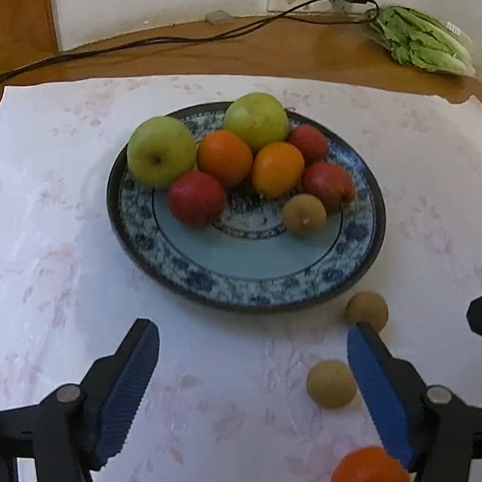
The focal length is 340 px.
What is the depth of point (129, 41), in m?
0.371
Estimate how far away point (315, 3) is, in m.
0.494
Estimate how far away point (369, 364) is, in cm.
9.2
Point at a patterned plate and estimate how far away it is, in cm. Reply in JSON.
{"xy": [242, 262], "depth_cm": 19.0}
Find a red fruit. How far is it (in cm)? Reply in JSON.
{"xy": [196, 197], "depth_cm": 18.1}
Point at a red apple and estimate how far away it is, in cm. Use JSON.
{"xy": [307, 137], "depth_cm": 22.0}
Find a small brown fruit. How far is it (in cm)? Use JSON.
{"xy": [368, 307], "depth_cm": 16.8}
